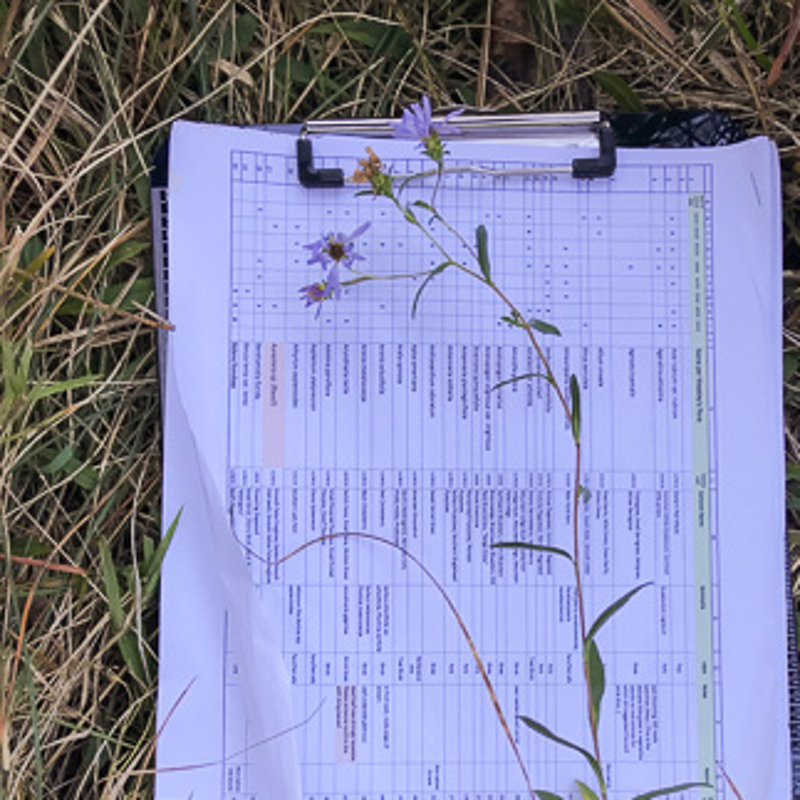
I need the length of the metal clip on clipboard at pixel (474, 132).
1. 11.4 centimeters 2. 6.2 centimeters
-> 1
